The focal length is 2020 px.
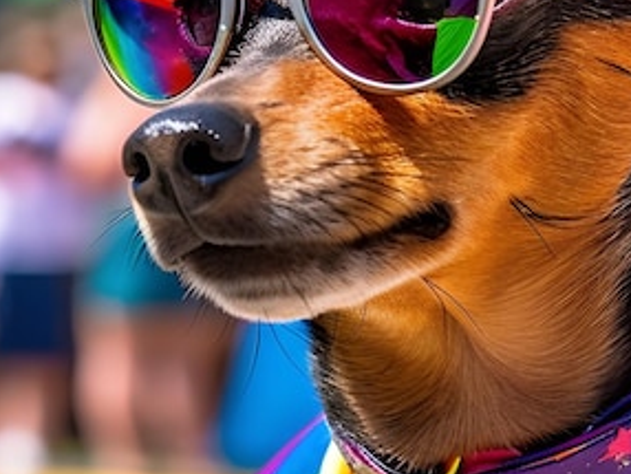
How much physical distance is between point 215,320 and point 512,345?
5.44 m

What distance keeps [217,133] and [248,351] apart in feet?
17.2

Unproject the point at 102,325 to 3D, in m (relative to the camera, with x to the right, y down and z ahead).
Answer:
(-0.84, 0.35, 7.96)

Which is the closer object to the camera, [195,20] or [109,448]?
[195,20]

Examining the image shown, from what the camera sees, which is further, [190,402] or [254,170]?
[190,402]

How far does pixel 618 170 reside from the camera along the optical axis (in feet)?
6.58

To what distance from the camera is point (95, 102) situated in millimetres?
7885

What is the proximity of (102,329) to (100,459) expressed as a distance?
1.05 meters

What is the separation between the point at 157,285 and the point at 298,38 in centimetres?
572

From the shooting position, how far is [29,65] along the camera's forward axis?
877 cm

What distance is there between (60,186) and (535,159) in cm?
684

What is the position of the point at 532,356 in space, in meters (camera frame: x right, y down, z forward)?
(0.22, 0.12, 2.03)

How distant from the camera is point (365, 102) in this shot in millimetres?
1970

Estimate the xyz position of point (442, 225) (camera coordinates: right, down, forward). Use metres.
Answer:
(0.12, -0.01, 1.96)

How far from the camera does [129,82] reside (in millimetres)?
2201

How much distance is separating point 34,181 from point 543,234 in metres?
6.79

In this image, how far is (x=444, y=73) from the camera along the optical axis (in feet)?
6.25

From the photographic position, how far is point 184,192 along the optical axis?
6.17 feet

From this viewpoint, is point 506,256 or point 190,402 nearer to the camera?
point 506,256

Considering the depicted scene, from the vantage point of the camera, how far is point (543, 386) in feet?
6.69

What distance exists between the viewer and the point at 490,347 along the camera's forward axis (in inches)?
80.5
